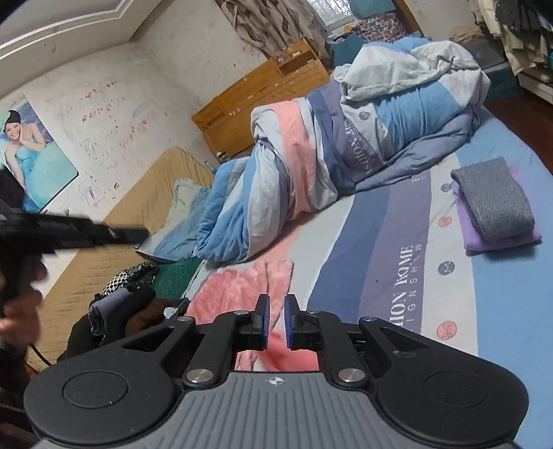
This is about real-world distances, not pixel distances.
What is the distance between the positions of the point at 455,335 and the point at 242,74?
279.7 centimetres

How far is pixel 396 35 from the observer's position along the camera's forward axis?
1724mm

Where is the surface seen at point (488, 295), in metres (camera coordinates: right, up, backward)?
(0.393, -0.100, -0.353)

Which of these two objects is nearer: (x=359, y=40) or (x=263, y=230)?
(x=263, y=230)

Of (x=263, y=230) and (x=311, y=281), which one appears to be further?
(x=263, y=230)

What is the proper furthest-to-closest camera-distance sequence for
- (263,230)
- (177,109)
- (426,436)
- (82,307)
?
(177,109)
(82,307)
(263,230)
(426,436)

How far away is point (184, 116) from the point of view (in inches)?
97.08

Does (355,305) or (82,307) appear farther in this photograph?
(82,307)

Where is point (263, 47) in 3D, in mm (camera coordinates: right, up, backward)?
(-133, 1884, -1993)

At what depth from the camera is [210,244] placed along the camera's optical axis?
1.025 meters

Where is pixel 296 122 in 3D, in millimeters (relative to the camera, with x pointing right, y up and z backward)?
(69, 425, -856)

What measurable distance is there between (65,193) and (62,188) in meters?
0.047

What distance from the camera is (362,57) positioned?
729 millimetres

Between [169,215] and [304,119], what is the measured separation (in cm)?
121.4

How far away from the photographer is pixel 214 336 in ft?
0.252

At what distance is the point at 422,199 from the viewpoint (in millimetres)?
649

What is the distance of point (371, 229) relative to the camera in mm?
703

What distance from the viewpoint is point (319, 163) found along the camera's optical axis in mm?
856

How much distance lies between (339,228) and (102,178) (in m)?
1.800

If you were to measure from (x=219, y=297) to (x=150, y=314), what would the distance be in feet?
0.994

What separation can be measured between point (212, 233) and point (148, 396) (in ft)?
3.324

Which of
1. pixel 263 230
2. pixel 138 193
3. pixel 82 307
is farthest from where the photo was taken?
pixel 138 193

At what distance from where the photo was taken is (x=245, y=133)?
8.192ft
